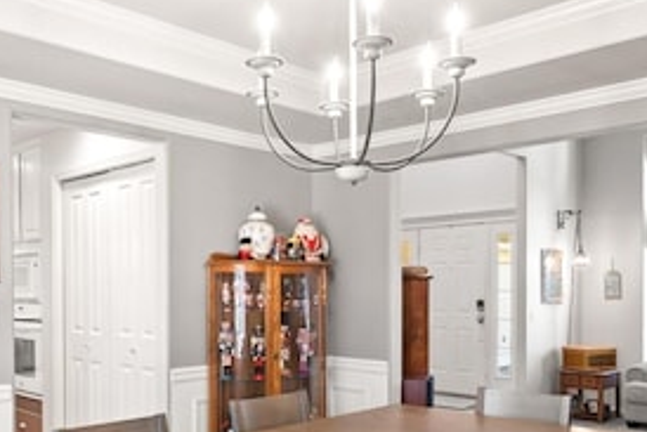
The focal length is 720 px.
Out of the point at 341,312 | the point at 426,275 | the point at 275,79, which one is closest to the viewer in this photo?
the point at 275,79

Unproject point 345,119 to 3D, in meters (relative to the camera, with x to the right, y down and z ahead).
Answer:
(0.11, -0.52, 4.19)

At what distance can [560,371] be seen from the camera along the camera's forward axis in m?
7.65

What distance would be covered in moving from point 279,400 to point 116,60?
161 cm

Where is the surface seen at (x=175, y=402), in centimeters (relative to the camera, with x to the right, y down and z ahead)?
(-86, 108, 400)

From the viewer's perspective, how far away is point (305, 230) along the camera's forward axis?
4617mm

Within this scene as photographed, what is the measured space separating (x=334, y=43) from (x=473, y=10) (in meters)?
0.67

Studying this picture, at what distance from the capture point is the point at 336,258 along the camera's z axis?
4836mm

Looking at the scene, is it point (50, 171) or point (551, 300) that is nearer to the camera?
point (50, 171)

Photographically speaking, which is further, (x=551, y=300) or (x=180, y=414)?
(x=551, y=300)

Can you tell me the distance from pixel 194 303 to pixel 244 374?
53cm

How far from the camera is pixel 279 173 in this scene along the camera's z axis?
478cm

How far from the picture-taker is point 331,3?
10.1 feet

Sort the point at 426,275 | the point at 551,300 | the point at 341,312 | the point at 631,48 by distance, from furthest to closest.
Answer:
the point at 551,300 > the point at 426,275 > the point at 341,312 > the point at 631,48

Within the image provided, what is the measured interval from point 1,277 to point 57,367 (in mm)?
2032

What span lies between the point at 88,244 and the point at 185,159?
4.08 feet

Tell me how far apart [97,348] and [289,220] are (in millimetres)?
1569

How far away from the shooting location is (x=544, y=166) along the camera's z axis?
25.5 ft

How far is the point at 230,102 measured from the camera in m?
3.84

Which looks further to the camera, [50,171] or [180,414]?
[50,171]

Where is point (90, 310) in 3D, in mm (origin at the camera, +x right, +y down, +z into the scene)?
(-1637, 667, 4883)

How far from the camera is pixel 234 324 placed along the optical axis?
4273 mm

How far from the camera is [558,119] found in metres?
3.89
